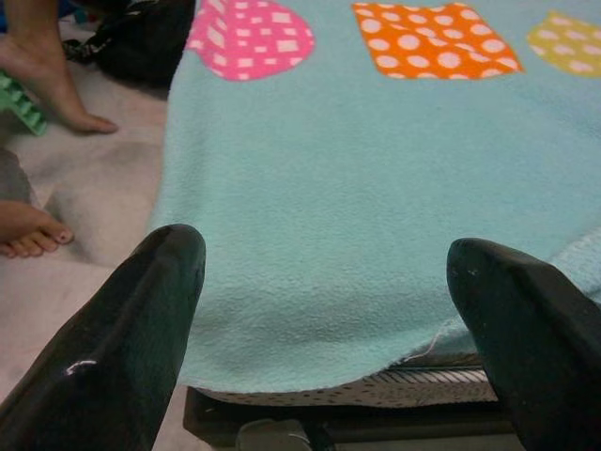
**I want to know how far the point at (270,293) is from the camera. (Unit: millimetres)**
194 mm, roughly.

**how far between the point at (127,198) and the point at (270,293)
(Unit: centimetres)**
Roughly 68.1 cm.

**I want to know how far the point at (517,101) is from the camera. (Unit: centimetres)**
About 30.3 cm.

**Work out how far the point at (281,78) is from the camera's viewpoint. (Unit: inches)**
It's 11.8 in away.

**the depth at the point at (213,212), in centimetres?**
21.6 cm, roughly.

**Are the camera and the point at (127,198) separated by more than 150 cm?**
no

